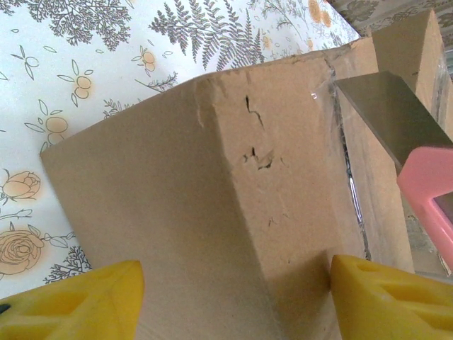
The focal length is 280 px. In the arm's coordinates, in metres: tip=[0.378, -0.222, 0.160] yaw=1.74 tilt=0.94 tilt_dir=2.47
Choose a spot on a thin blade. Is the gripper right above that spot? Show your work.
Thin blade: at (392, 111)
Spot straight below the gripper: (234, 271)
Gap right in the image ~ 0.032 m
Gap up in the image ~ 0.052 m
Image right, in the arm's axes = (cos(yaw), sin(yaw)) = (cos(1.74), sin(1.74)) = (-0.168, 0.986)
Image up, in the arm's axes = (-sin(yaw), cos(yaw)) = (-0.986, -0.168)
Move = gap right * image right + gap up * image up = 0.032 * (-0.168, 0.986) + 0.052 * (-0.986, -0.168) = (-0.057, 0.023) m
New position = tip + move = (0.378, -0.222) + (-0.057, 0.023) = (0.321, -0.199) m
Distance to move = sqrt((-0.057)**2 + 0.023**2) = 0.061 m
Lined up (within 0.02 m)? 0.061 >= 0.02, so no
